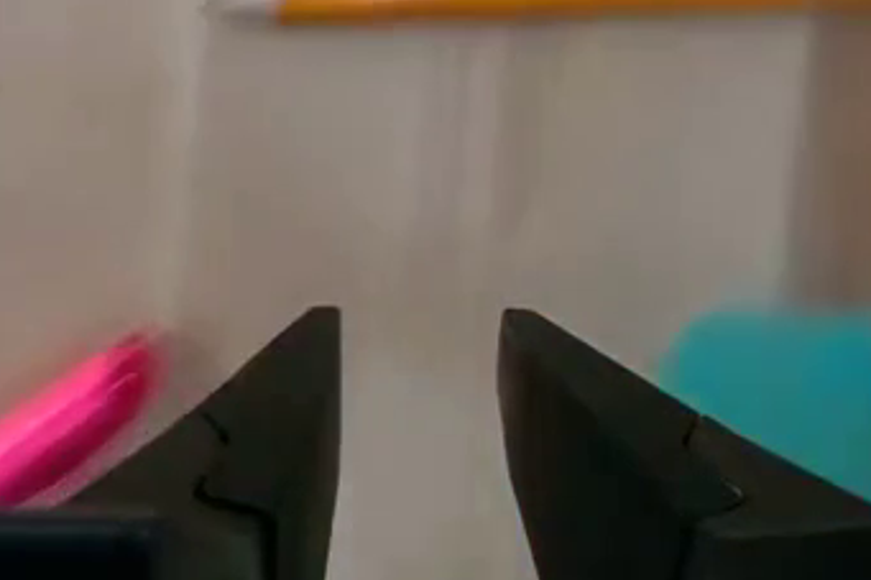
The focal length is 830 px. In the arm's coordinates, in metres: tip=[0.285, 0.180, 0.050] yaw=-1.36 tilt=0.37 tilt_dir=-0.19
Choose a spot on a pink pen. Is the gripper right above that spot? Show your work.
Pink pen: pixel (26, 435)
Spot straight below the gripper: (363, 294)
Gap right in the image ≈ -0.066 m
Gap up in the image ≈ -0.025 m
Image right, in the arm's axes = (cos(yaw), sin(yaw)) = (cos(-1.36), sin(-1.36)) = (0.209, -0.978)
Image up, in the arm's axes = (-sin(yaw), cos(yaw)) = (0.978, 0.209)
Move = gap right × image right + gap up × image up = -0.066 × (0.209, -0.978) + (-0.025) × (0.978, 0.209) = (-0.038, 0.059) m
Goal = tip + move = (0.285, 0.180) + (-0.038, 0.059) = (0.247, 0.239) m
Length of the move = √((-0.038)² + 0.059²) = 0.070 m
Lined up (within 0.02 m)? 0.070 ≥ 0.02, so no
